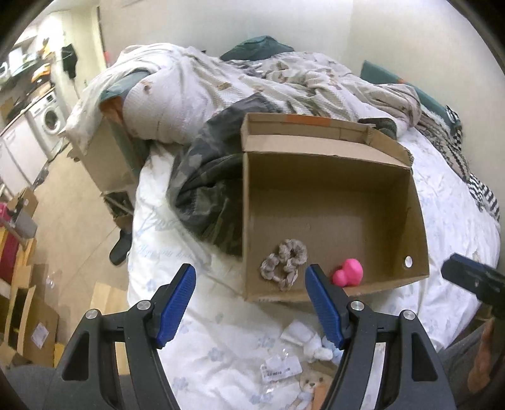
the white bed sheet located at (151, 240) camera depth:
32.3 cm
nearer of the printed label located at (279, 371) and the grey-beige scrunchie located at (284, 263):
the printed label
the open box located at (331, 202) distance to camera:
33.1 cm
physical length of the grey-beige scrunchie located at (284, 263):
7.6 cm
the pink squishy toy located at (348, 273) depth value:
25.4 cm
